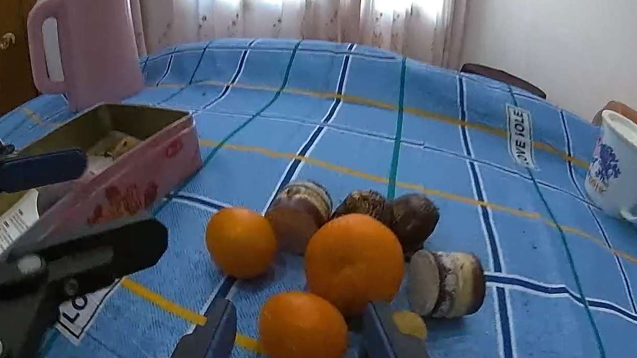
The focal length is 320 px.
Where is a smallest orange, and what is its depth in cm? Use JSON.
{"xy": [241, 243], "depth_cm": 15.1}
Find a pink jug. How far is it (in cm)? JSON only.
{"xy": [88, 42], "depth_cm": 33.7}
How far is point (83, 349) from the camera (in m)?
0.124
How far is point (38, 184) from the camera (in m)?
0.126
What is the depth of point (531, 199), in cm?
22.3
